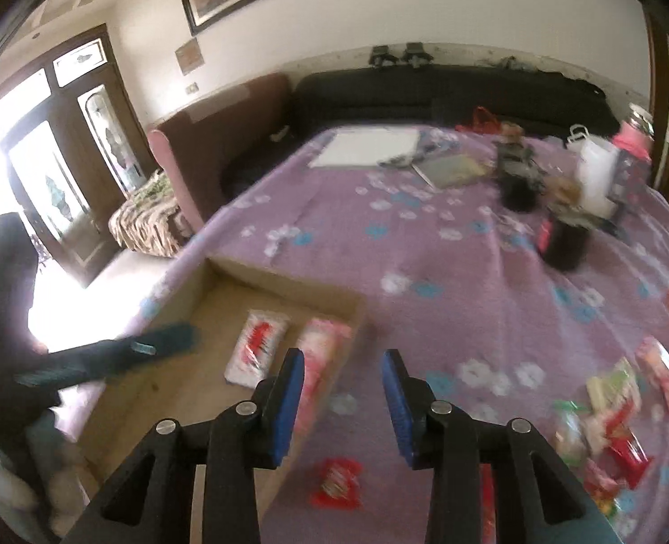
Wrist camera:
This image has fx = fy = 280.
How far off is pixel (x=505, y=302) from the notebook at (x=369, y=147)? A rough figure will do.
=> 41 cm.
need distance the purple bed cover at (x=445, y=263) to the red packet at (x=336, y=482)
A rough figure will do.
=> 22 cm.
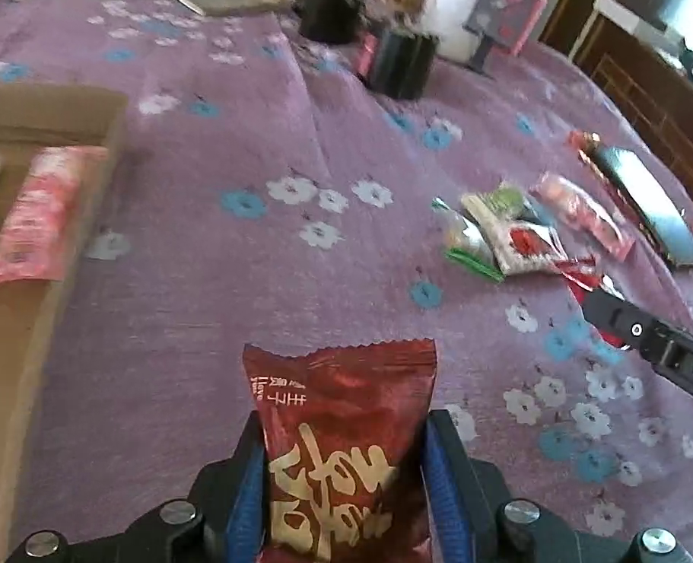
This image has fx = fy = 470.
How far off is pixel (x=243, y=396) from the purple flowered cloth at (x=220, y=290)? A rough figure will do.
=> 5 cm.
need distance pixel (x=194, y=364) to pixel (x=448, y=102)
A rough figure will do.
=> 32 cm.
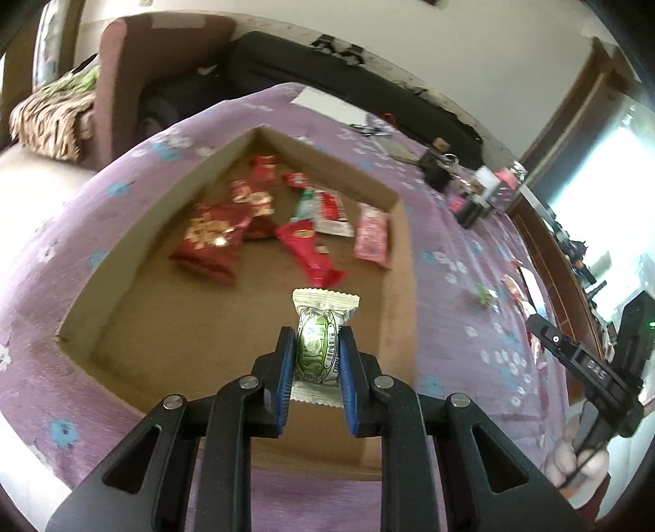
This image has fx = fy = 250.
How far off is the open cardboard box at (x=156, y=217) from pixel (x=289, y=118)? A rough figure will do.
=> 35 cm.
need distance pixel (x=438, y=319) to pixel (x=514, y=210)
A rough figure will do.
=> 157 cm.
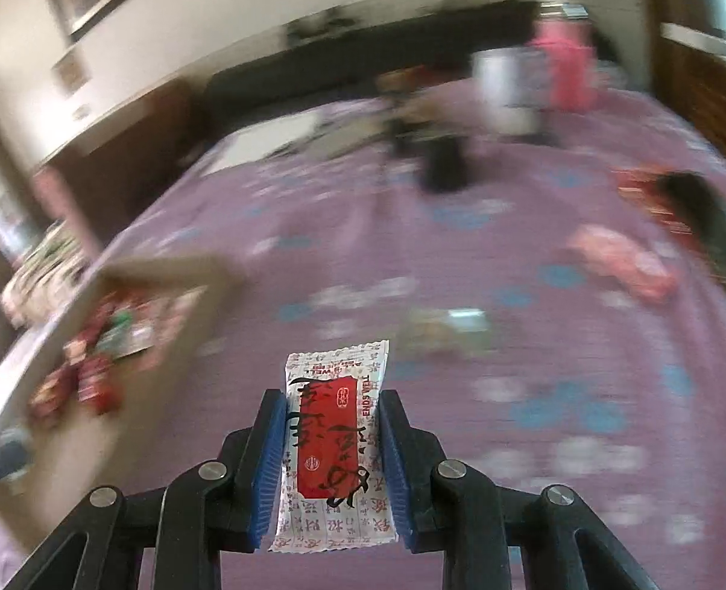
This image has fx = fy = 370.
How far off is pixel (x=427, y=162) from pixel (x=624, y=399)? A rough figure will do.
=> 27 cm.
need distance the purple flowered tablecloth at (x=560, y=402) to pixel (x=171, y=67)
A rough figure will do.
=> 225 cm.
